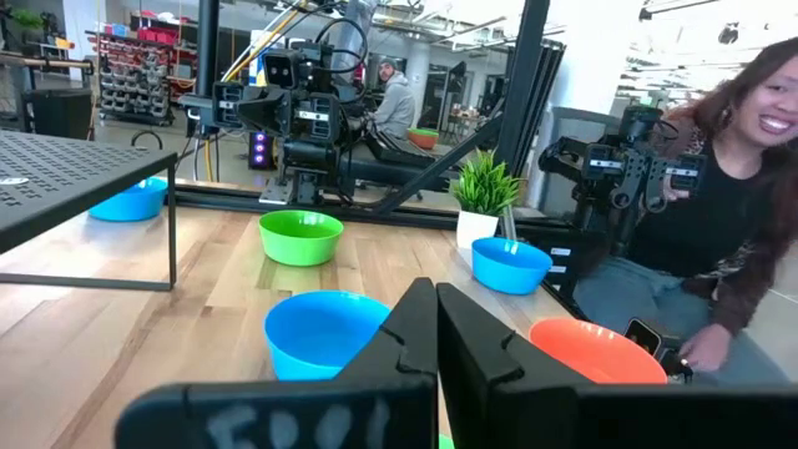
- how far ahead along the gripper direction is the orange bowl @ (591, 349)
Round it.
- About 31 cm, forward only.
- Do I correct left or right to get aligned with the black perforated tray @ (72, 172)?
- Going by the photo, left.
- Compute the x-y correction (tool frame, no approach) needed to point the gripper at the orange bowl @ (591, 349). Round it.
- That's 21 cm right and 24 cm down.
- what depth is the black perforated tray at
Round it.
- 30 cm.
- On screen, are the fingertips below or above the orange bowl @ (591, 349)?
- In the image, the fingertips are above the orange bowl @ (591, 349).
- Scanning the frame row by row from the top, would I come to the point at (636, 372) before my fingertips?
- No.
